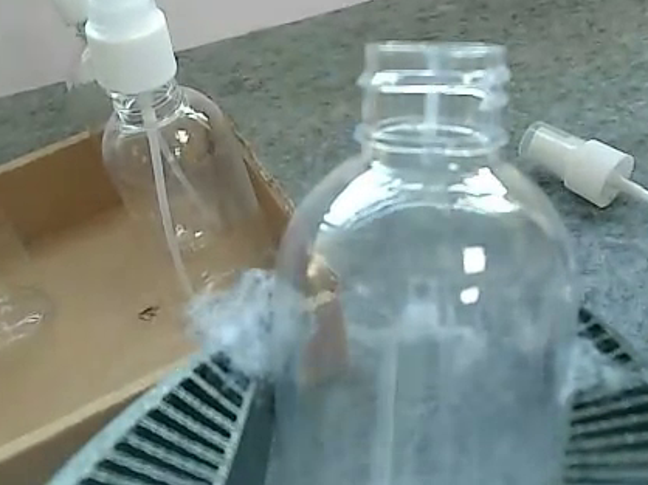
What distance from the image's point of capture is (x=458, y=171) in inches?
3.98

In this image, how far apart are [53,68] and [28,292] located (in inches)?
7.63

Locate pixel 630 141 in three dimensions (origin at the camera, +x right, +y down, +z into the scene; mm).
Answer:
(133, -44, 303)

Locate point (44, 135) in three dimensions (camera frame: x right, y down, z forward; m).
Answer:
(-0.159, -0.061, 0.396)

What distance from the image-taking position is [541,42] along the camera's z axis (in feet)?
1.215

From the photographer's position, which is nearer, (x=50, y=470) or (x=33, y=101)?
(x=50, y=470)

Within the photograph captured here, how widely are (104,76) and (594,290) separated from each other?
17.9 centimetres

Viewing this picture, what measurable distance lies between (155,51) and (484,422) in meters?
0.135

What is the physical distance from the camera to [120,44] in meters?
0.184

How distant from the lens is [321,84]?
38.1 centimetres

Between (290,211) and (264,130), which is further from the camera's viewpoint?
(264,130)

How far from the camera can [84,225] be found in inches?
12.77

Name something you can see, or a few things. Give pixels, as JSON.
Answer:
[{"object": "clear uncapped bottle", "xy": [425, 313]}]

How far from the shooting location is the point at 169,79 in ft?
0.650

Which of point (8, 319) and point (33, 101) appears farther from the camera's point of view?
point (33, 101)

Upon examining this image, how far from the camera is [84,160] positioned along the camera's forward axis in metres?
0.309

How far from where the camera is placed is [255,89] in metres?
0.390
